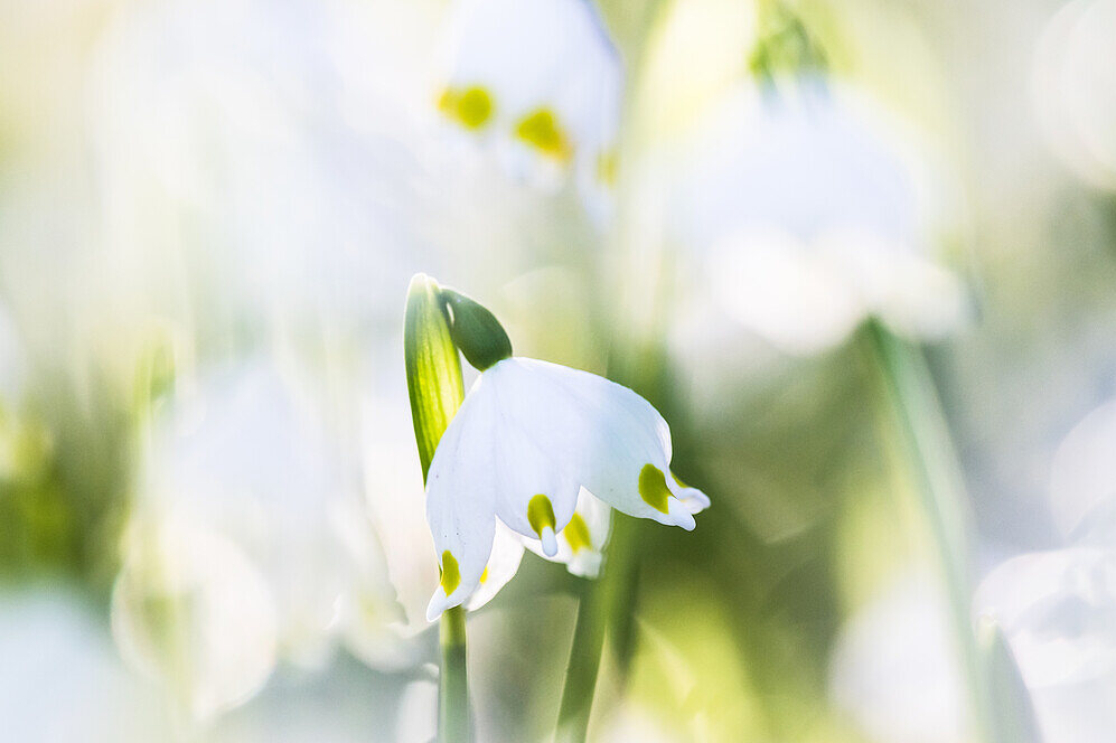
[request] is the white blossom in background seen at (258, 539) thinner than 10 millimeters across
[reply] No.
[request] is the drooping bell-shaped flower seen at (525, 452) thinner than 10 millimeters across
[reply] No.
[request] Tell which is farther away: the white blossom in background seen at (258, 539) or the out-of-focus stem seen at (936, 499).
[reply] The white blossom in background.
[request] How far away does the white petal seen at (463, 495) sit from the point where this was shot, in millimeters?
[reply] Approx. 120 millimeters.
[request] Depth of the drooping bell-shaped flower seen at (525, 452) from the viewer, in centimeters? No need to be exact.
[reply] Approx. 12 centimeters.
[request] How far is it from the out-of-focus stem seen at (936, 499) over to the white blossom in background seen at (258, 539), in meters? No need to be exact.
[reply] Approx. 0.08 meters.
